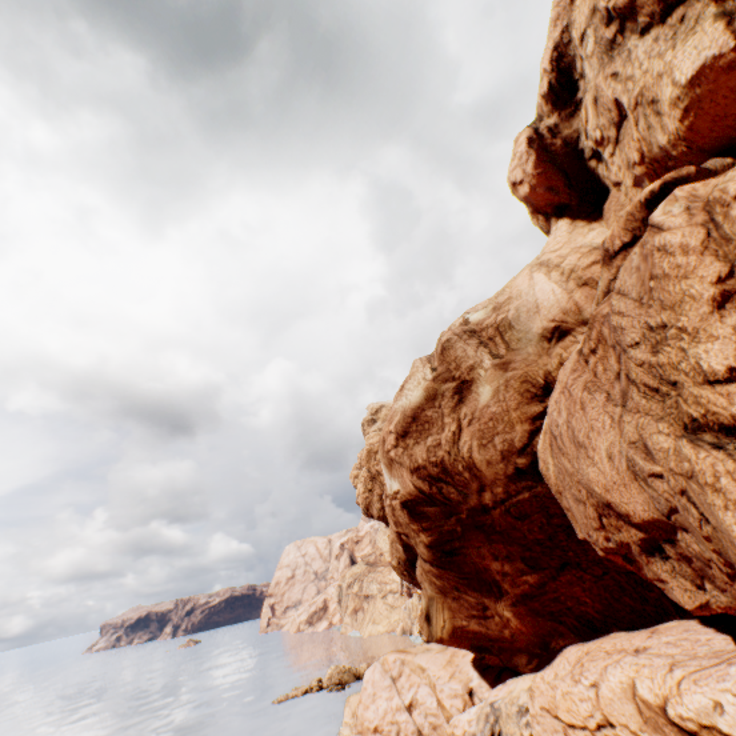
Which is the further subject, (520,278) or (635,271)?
(520,278)

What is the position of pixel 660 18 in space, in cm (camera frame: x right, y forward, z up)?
(747, 1156, 894)

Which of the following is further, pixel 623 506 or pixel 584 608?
pixel 584 608

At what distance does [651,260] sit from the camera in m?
8.86

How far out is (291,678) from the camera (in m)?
73.9

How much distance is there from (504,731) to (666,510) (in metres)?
15.8

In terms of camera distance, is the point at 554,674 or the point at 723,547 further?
the point at 554,674

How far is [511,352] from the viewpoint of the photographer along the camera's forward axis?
17.5 metres

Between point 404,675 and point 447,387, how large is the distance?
2061 centimetres

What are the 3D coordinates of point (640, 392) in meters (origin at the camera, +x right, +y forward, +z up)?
(5.95, 9.64, -0.56)

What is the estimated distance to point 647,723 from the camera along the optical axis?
482 inches

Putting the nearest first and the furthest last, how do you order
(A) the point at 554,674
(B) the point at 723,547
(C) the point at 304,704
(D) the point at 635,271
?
(B) the point at 723,547
(D) the point at 635,271
(A) the point at 554,674
(C) the point at 304,704

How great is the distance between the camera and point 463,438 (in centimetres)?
1822

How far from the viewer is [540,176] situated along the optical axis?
17.1 m

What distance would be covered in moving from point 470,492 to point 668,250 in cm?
1248

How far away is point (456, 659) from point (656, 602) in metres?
14.0

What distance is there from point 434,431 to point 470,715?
48.4 feet

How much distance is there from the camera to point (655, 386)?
9.26 m

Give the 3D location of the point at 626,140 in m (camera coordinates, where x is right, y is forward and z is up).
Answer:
(7.92, 13.77, 6.98)

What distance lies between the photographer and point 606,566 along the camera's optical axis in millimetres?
17671

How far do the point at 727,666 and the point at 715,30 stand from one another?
1506 cm

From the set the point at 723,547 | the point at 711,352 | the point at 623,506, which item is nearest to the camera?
the point at 711,352

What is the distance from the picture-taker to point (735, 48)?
9.82 m
